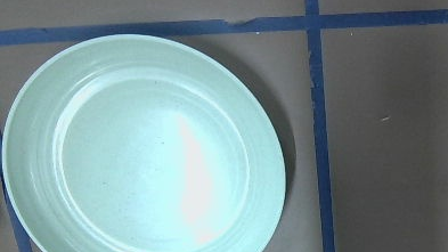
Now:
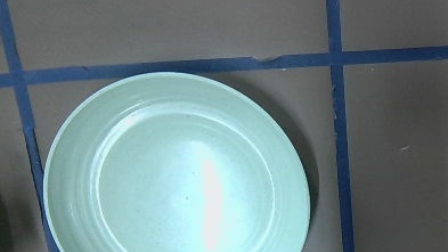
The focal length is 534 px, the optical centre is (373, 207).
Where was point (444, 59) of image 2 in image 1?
[427, 25]
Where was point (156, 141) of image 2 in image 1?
[122, 109]
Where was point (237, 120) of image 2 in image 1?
[208, 87]
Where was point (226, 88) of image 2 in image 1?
[195, 52]
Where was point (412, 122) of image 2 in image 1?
[393, 91]
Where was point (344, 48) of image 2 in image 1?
[322, 11]
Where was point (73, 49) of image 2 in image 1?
[31, 9]
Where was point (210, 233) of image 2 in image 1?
[181, 206]
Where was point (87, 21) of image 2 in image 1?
out of view
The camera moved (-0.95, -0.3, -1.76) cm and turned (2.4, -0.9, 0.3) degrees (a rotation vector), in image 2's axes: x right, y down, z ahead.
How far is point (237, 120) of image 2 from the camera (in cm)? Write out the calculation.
Match in image 1: (208, 87)
Lens distortion: small
Without the rotation = (208, 87) rotated by (-2.4, 0.9, -0.3) degrees = (218, 112)
Parallax in x = 218 − 237 = -19 px
Pixels from centre = 218 − 373 = -155 px
Depth = (focal length × move right − pixels from centre × move ahead) / parallax = (534 × (-0.95) − (-155) × (-1.76)) / (-19) = (-507.3 − 272.8) / (-19) = -780.1 / (-19) = 41.1 cm
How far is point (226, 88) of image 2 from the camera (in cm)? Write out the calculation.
Match in image 1: (195, 52)
Lens distortion: small
Without the rotation = (195, 52) rotated by (-2.4, 0.9, -0.3) degrees = (205, 78)
Parallax in x = 205 − 226 = -21 px
Pixels from centre = 205 − 373 = -168 px
Depth = (focal length × move right − pixels from centre × move ahead) / parallax = (534 × (-0.95) − (-168) × (-1.76)) / (-21) = (-507.3 − 295.68) / (-21) = -802.98 / (-21) = 38.2 cm
